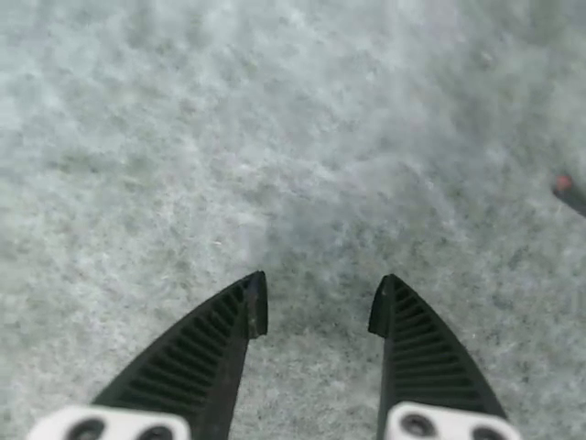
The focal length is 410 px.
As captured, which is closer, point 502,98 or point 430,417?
point 430,417

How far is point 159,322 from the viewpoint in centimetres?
12.4

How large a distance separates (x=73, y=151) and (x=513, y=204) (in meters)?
0.128

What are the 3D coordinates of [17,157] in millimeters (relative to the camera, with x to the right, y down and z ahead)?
(-76, -17, 111)

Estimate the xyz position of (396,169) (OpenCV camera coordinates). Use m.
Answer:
(0.028, -0.015, 0.121)

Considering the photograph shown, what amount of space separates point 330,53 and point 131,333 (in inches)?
3.90

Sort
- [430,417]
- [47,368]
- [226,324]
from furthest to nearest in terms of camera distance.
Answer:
1. [47,368]
2. [226,324]
3. [430,417]

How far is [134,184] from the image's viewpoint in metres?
0.115

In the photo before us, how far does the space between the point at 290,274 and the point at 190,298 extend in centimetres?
3.1

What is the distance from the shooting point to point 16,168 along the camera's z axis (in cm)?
11.2

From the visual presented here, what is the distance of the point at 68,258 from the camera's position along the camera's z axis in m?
0.118

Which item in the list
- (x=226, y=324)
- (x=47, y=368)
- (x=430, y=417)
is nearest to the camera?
(x=430, y=417)

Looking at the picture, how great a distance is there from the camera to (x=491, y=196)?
0.411 ft

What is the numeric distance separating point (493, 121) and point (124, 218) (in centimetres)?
10.9

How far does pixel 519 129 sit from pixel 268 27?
7.7cm

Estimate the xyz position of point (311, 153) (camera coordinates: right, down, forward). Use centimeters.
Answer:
(0.3, -1.9, 11.8)

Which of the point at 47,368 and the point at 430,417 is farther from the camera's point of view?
the point at 47,368

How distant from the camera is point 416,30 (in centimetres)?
11.3

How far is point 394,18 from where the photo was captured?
0.112m

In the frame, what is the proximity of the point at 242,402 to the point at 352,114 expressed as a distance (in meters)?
0.095

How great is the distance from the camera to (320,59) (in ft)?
0.368

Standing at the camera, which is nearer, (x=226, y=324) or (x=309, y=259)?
(x=226, y=324)

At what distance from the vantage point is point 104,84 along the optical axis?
109 millimetres
